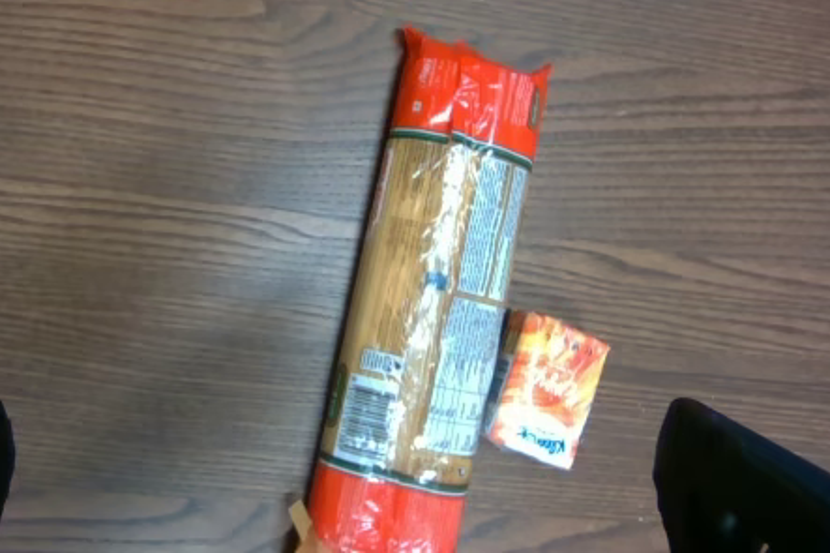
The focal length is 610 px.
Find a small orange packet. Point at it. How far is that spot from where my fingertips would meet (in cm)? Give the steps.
Where the fingertips would meet: at (320, 433), depth ≈ 9.5 cm
Small orange packet: at (553, 357), depth ≈ 33.3 cm
Ahead = object depth - fingertip depth = 33.3 - 9.5 = 23.8 cm
Right of the fingertips ≈ 12.5 cm
Down from the fingertips ≈ 4.3 cm
Distance = sqrt(ahead^2 + right^2 + down^2) = sqrt(23.8^2 + 12.5^2 + 4.3^2) = 27.2 cm
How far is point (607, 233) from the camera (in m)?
0.373
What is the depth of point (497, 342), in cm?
33.3
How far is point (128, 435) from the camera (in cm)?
33.1
